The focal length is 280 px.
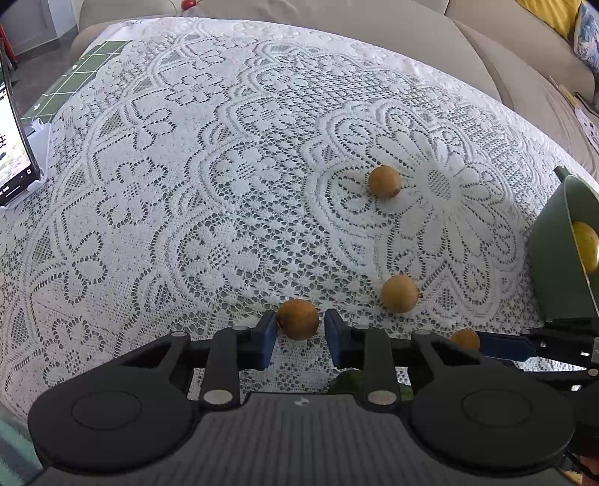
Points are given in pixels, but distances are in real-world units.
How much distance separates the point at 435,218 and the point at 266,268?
0.152m

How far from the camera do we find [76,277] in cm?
15.9

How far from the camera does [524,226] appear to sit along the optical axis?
0.250m

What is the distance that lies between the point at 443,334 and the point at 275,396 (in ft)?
0.559

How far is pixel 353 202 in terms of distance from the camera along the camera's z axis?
21.7cm

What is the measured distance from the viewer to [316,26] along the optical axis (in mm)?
374

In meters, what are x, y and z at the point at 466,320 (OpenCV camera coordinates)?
(0.135, 0.057, 0.194)

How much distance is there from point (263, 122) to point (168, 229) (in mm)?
130

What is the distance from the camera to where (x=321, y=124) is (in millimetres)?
248

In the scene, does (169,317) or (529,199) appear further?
(529,199)

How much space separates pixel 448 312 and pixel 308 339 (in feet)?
0.370

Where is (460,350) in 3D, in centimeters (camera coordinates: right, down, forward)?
(5.3, 3.4, 7.8)

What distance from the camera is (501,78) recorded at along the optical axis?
0.467 m

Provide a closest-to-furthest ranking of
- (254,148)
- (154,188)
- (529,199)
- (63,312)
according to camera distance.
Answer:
(63,312) < (154,188) < (254,148) < (529,199)

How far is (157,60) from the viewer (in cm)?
26.7

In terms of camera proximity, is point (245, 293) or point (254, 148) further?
point (254, 148)

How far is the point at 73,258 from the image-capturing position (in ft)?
0.534
